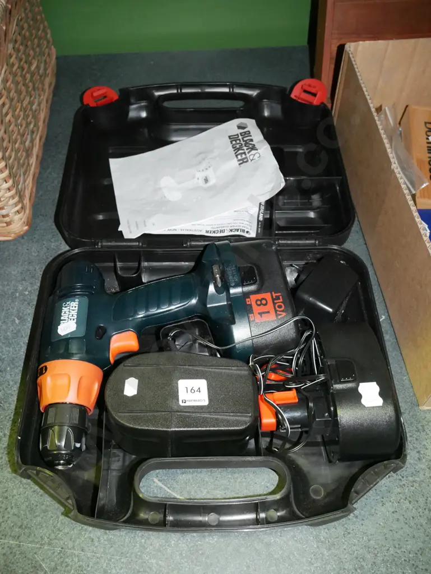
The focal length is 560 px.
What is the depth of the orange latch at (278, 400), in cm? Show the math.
Endpoints: (275, 391), (275, 430)
Physical size ≈ 3.7 cm
Apparent size = 430 - 391 = 39 px
Distance from the camera = focal length * physical size / apparent size = 560 * 3.7 / 39 = 53.1 cm
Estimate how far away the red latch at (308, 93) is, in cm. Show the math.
Endpoints: (290, 92), (327, 92)
Physical size ≈ 5.2 cm
Apparent size = 327 - 290 = 37 px
Distance from the camera = focal length * physical size / apparent size = 560 * 5.2 / 37 = 78.7 cm
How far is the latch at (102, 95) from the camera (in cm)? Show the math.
Endpoints: (81, 100), (118, 95)
Physical size ≈ 5.4 cm
Apparent size = sqrt((118 - 81)^2 + (100 - 95)^2) = 37 px
Distance from the camera = focal length * physical size / apparent size = 560 * 5.4 / 37 = 81.7 cm
